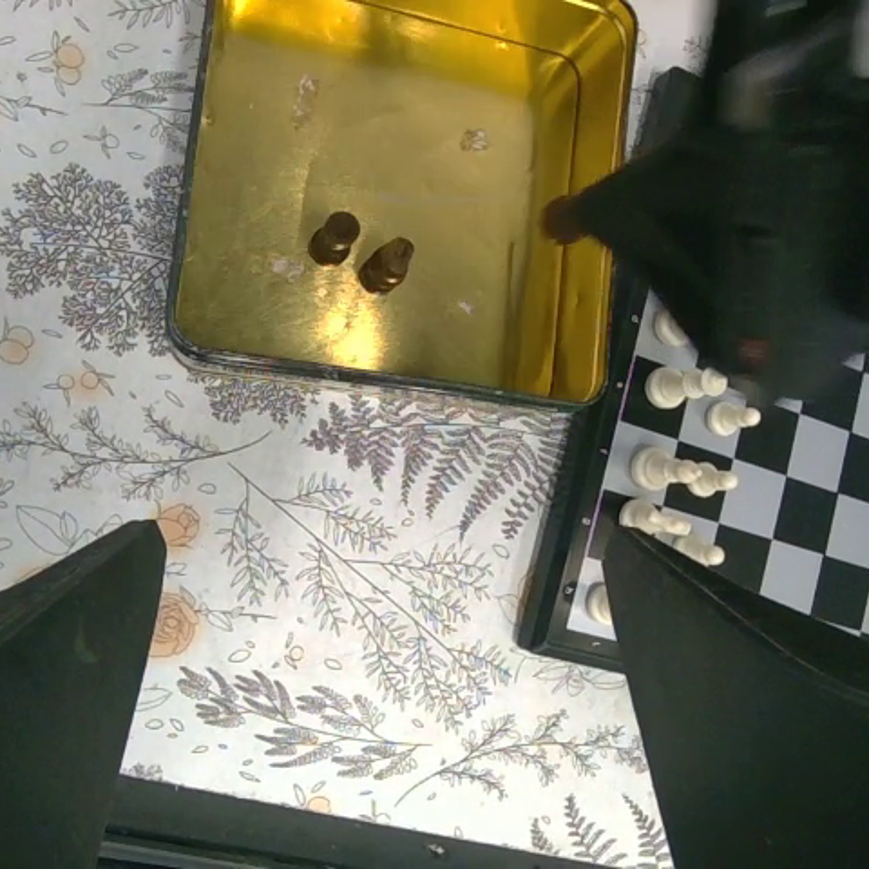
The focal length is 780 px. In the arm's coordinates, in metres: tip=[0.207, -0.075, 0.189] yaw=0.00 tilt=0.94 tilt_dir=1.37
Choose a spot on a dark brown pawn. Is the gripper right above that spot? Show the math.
Dark brown pawn: pixel (334, 239)
Spot straight below the gripper: (275, 505)
Error right in the image ≈ 0.018 m
Error up in the image ≈ 0.105 m
Image right, in the arm's axes = (cos(yaw), sin(yaw)) = (cos(0.00), sin(0.00)) = (1.000, 0.000)
Image up, in the arm's axes = (-sin(yaw), cos(yaw)) = (0.000, 1.000)
Move = error right × image right + error up × image up = 0.018 × (1.000, 0.000) + 0.105 × (0.000, 1.000) = (0.018, 0.105) m
Goal = tip + move = (0.207, -0.075) + (0.018, 0.105) = (0.225, 0.030) m
Length of the move = √(0.018² + 0.105²) = 0.107 m
Lined up (within 0.02 m)? 0.107 ≥ 0.02, so no
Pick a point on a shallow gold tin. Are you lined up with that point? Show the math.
Shallow gold tin: pixel (413, 113)
Spot straight below the gripper: (275, 505)
Error right in the image ≈ 0.057 m
Error up in the image ≈ 0.172 m
Image right, in the arm's axes = (cos(yaw), sin(yaw)) = (cos(0.00), sin(0.00)) = (1.000, 0.000)
Image up, in the arm's axes = (-sin(yaw), cos(yaw)) = (0.000, 1.000)
Move = error right × image right + error up × image up = 0.057 × (1.000, 0.000) + 0.172 × (0.000, 1.000) = (0.057, 0.172) m
Goal = tip + move = (0.207, -0.075) + (0.057, 0.172) = (0.264, 0.097) m
Length of the move = √(0.057² + 0.172²) = 0.181 m
Lined up (within 0.02 m)? 0.181 ≥ 0.02, so no
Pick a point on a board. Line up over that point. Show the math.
Board: pixel (833, 525)
Spot straight below the gripper: (275, 505)
Error right in the image ≈ 0.271 m
Error up in the image ≈ -0.012 m
Image right, in the arm's axes = (cos(yaw), sin(yaw)) = (cos(0.00), sin(0.00)) = (1.000, 0.000)
Image up, in the arm's axes = (-sin(yaw), cos(yaw)) = (0.000, 1.000)
Move = error right × image right + error up × image up = 0.271 × (1.000, 0.000) + (-0.012) × (0.000, 1.000) = (0.271, -0.012) m
Goal = tip + move = (0.207, -0.075) + (0.271, -0.012) = (0.478, -0.087) m
Length of the move = √(0.271² + (-0.012)²) = 0.271 m
Already lined up (within 0.02 m)? 0.271 ≥ 0.02, so no
